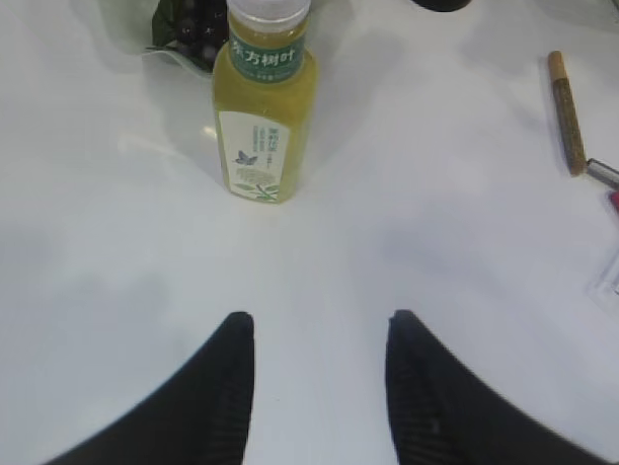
1. Give me the depth of the spot at pixel (207, 29).
[A] 16 inches [B] 28 inches [C] 5 inches [D] 9 inches
A
2. Who's closer to the camera, the spot at pixel (70, 226) or the spot at pixel (58, 18)?
[A] the spot at pixel (58, 18) [B] the spot at pixel (70, 226)
B
3. From the viewpoint of this shot, is the spot at pixel (585, 333) under 9 inches away?
[A] No [B] Yes
A
4. the spot at pixel (573, 170) further from lens than the spot at pixel (92, 281)
[A] Yes [B] No
A
